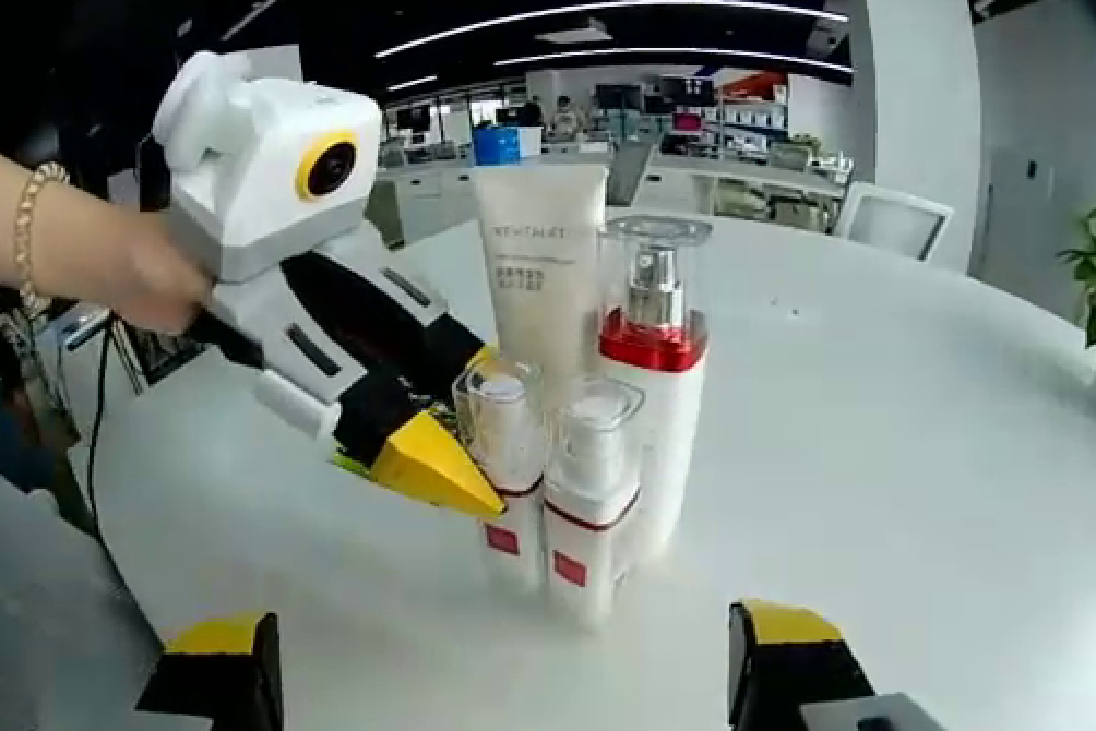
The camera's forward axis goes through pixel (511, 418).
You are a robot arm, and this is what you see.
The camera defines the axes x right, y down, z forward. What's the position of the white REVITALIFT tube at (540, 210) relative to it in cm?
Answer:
(1.4, -7.8, 16.6)
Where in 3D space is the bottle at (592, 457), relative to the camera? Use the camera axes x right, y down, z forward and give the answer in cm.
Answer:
(2.7, 1.4, 14.0)
